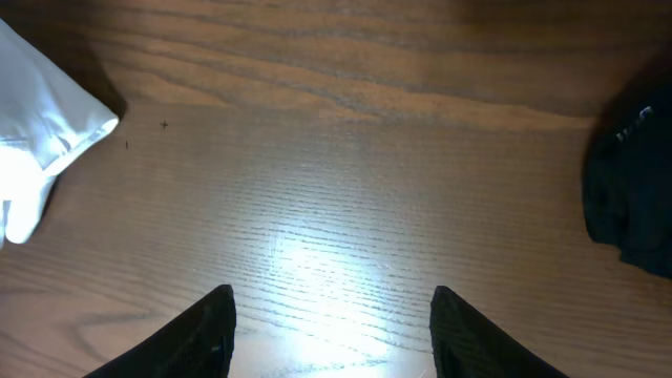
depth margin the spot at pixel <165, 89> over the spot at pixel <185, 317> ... 17.9cm.
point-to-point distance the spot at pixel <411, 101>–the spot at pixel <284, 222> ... 12.4cm.
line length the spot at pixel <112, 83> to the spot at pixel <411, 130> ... 22.6cm.
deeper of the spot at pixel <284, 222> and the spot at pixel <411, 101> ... The spot at pixel <284, 222>.
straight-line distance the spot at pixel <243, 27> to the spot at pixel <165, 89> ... 7.5cm.
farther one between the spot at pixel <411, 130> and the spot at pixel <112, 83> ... The spot at pixel <112, 83>.
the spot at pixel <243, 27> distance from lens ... 23.2cm.
